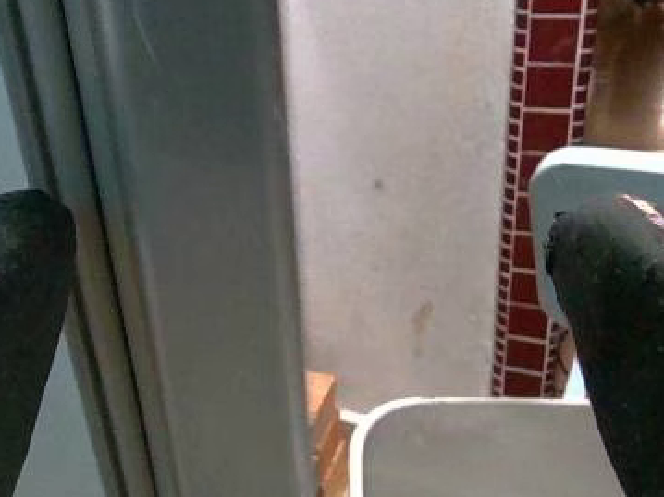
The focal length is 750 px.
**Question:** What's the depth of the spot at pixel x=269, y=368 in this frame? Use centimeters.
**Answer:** ~11.6 centimetres

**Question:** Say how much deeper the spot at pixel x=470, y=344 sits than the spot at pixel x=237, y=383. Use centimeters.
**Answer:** ~82.3 centimetres

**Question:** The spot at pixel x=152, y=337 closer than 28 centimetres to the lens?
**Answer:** yes

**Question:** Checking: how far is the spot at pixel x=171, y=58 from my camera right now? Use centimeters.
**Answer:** ~9.5 centimetres

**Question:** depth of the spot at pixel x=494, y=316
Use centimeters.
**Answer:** ~91.1 centimetres

